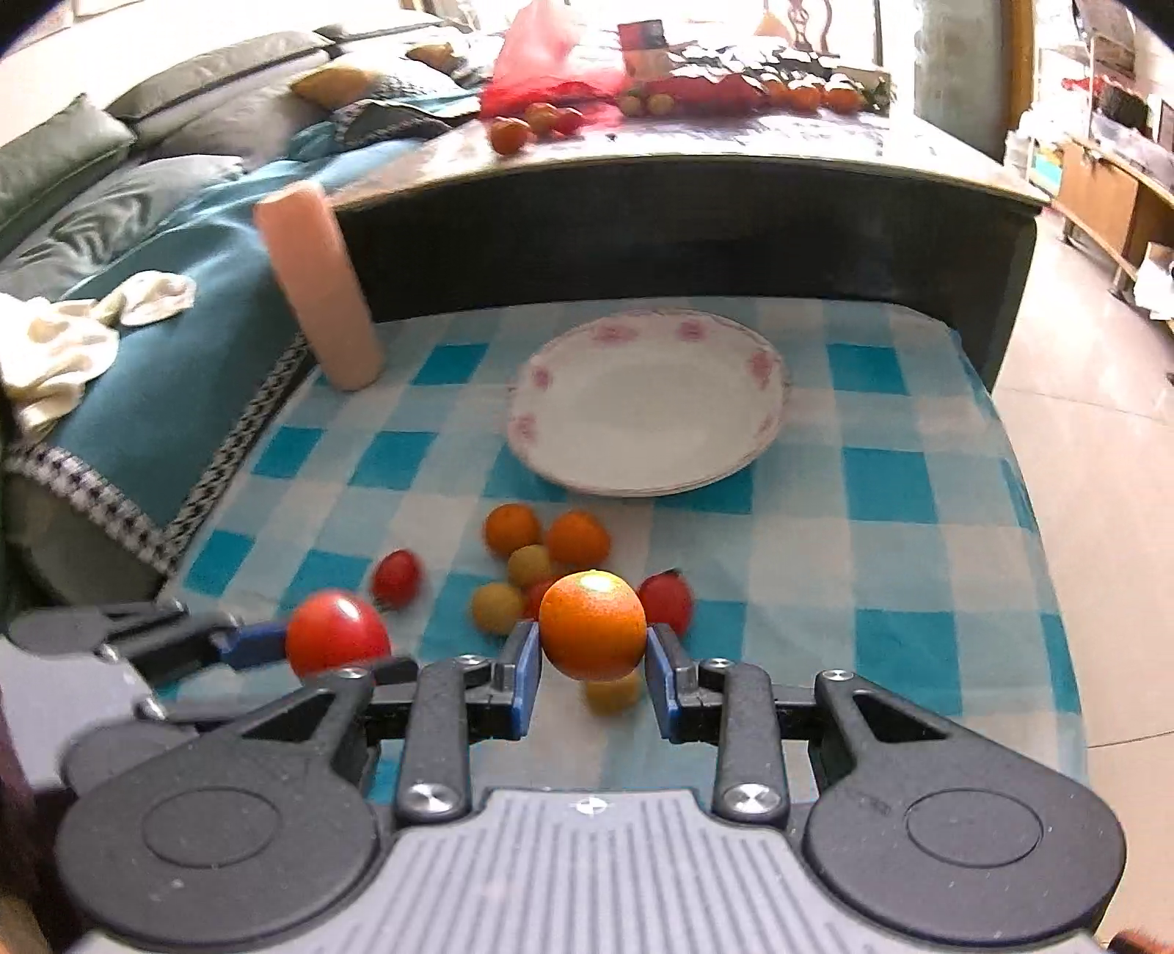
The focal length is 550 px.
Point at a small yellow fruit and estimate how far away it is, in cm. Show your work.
Location: (495, 607)
Endpoints: (479, 629), (511, 586)
Size in the image = sqrt((511 - 479)^2 + (629 - 586)^2) = 54 px
Actual size ≈ 2.8 cm
Distance from the camera = focal length * actual size / size in the image = 550 * 2.8 / 54 = 28.5 cm
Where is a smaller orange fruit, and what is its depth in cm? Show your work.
Location: (577, 538)
Endpoints: (549, 529), (609, 549)
Size in the image = sqrt((609 - 549)^2 + (549 - 529)^2) = 63 px
Actual size ≈ 3.3 cm
Distance from the camera = focal length * actual size / size in the image = 550 * 3.3 / 63 = 28.8 cm
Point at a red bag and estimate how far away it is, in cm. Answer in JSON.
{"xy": [536, 67], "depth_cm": 62.0}
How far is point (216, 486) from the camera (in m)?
0.38
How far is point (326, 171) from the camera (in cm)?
52.9
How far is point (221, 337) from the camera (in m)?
0.36
